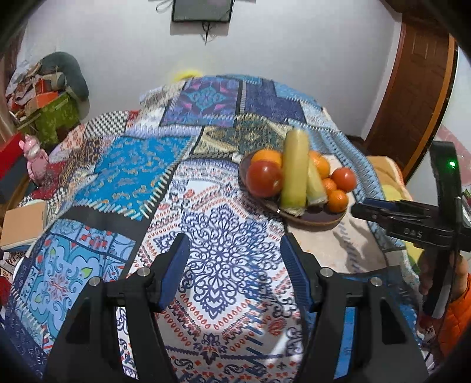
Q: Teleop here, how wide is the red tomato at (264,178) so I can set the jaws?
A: 0.045 metres
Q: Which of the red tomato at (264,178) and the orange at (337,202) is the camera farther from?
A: The orange
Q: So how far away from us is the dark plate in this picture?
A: 0.243 metres
